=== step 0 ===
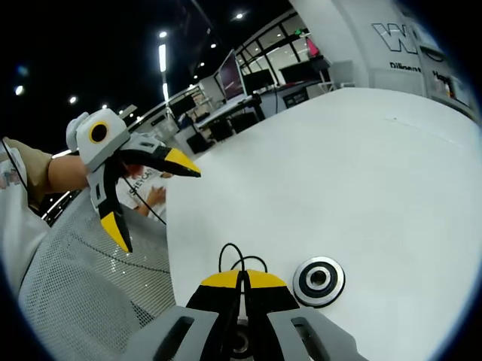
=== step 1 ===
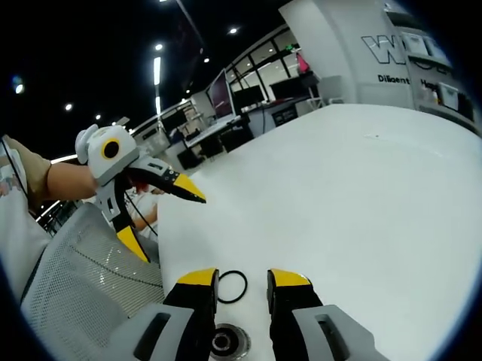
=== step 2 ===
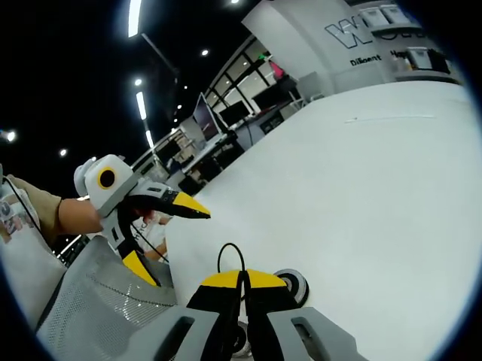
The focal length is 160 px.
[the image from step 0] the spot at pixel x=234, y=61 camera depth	490 millimetres.
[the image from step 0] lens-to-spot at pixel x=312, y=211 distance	176 millimetres.
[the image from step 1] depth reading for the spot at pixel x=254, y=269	175 millimetres.
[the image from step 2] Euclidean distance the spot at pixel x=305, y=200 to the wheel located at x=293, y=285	137 millimetres.
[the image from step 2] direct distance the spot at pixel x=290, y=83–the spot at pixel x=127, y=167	2155 millimetres.
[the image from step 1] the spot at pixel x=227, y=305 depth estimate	145 millimetres.
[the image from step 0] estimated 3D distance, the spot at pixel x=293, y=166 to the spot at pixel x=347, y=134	158 millimetres.
